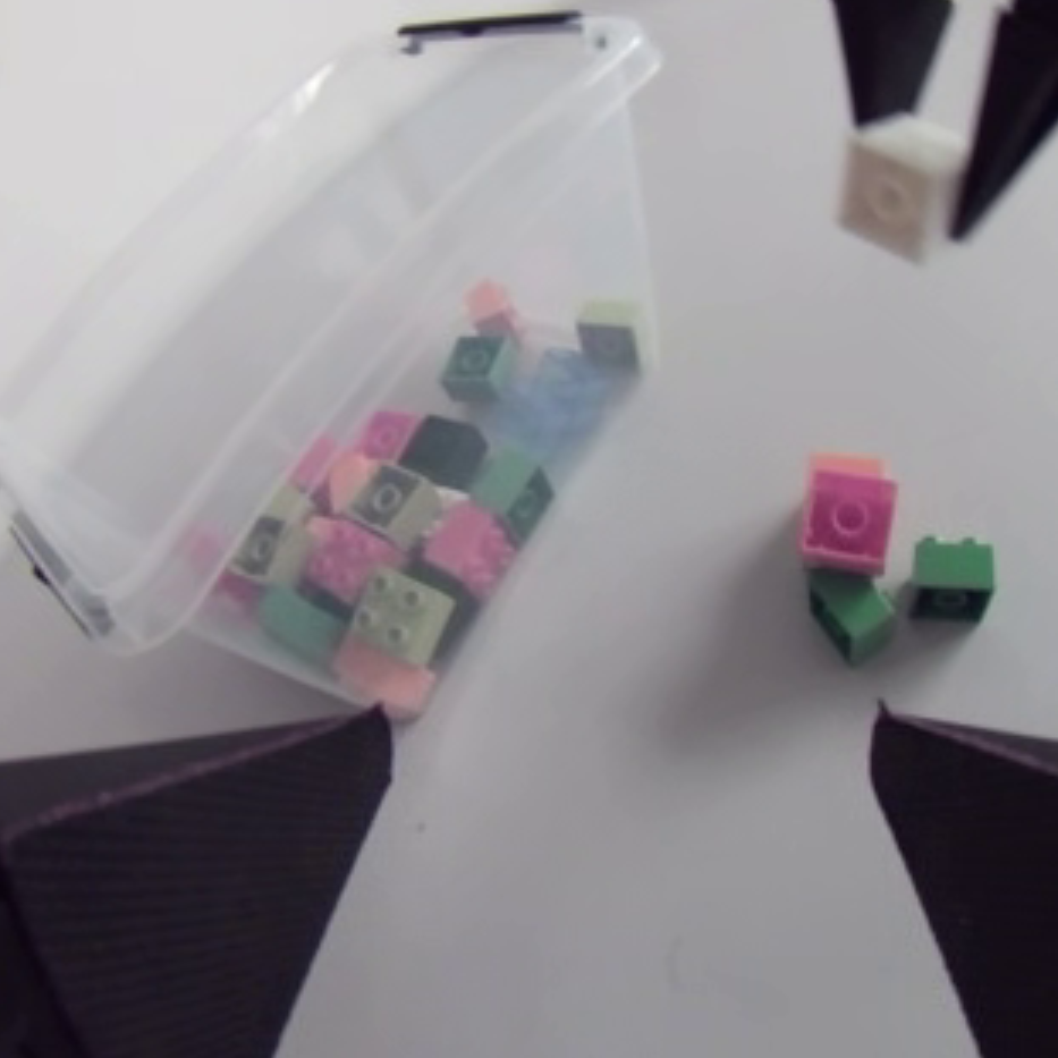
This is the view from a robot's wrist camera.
At the same range, which of the container near <277, 464> or the magenta brick near <845, 501> would return fewer points to a depth camera?
the magenta brick
With the gripper at the image centre, which of its sides is less likely to bump the green duplo brick near <852, 610>, left or right?
left
In a per-half count of items, which half's total, right or left, does the magenta brick near <845, 501> not add to?
left
Suppose you set the container near <277, 464> and the magenta brick near <845, 501> one over the other. Which one could fully conceal the other beneath it, the container near <277, 464> or the magenta brick near <845, 501>?
the container
